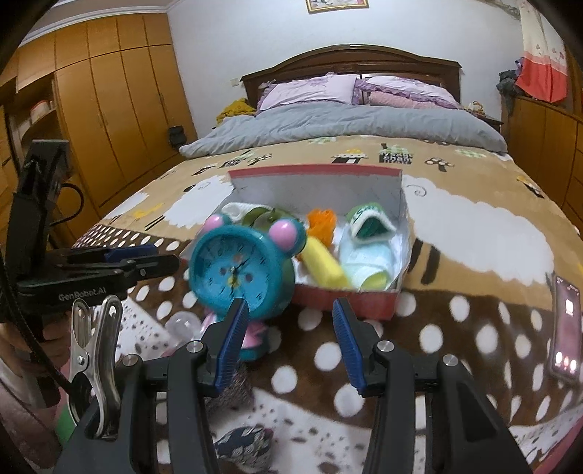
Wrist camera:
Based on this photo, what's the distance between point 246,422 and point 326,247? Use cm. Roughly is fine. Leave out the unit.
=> 20
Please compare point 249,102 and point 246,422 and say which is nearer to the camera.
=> point 246,422
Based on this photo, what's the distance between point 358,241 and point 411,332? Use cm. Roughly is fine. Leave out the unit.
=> 12
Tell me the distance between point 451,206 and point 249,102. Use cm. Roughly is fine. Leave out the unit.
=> 240
